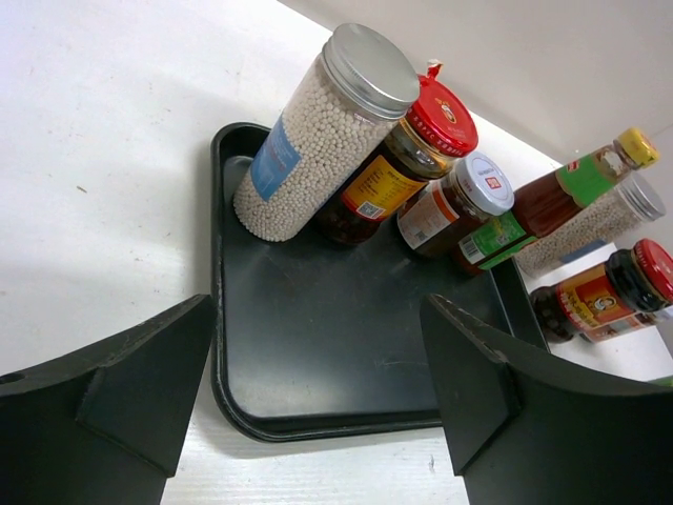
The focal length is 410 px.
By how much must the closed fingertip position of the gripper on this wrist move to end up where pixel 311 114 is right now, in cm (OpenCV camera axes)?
(-0.5, -9.7, 7.8)

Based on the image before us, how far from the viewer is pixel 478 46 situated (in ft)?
1.97

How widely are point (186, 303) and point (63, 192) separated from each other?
0.574 ft

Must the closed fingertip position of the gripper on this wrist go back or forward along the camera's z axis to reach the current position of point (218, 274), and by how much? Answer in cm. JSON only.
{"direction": "forward", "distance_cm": 10.1}

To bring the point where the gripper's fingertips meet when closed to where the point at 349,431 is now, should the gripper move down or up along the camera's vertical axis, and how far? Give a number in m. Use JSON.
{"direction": "down", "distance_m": 0.090}

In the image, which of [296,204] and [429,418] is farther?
[429,418]

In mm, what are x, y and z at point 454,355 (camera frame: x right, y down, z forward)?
(35, 27, 113)

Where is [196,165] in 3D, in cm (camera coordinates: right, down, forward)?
(-10.2, -7.1, 31.2)

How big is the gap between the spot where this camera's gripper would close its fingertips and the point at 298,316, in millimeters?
150

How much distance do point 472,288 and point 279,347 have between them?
0.24 m

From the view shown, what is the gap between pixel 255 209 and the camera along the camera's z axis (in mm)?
292

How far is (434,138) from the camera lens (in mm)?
254

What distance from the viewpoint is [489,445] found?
0.290ft

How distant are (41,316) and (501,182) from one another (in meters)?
0.35

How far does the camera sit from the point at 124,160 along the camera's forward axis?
0.28 m

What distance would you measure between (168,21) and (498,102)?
1.772 ft

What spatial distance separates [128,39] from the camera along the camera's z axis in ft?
1.11

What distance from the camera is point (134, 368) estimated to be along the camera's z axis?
92mm

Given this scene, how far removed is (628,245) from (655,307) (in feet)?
1.60

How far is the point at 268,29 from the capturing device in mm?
459

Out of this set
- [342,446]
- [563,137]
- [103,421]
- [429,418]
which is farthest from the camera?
[563,137]

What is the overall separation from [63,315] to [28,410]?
7.29 inches

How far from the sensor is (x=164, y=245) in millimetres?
268

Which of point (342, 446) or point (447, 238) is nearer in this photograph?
point (342, 446)

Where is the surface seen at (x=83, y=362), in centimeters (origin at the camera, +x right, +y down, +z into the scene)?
(-5.1, 2.2, 8.4)

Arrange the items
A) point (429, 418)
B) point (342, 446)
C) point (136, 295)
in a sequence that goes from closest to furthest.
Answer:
point (136, 295)
point (342, 446)
point (429, 418)
